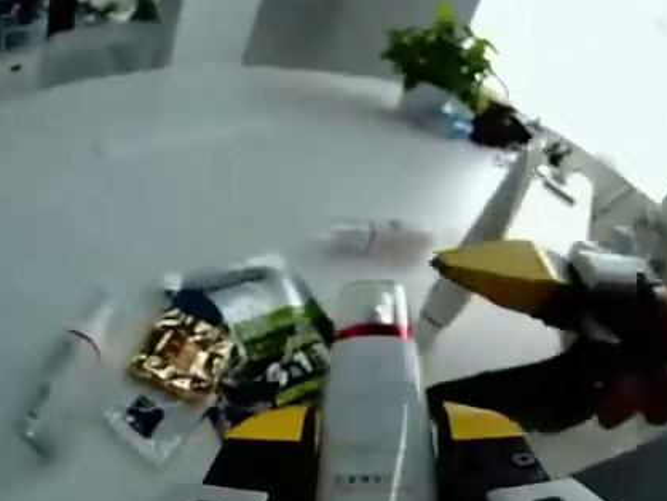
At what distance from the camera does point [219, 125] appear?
54.4 cm
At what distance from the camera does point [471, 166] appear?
74.2 cm
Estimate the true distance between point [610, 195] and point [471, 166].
147.4 cm
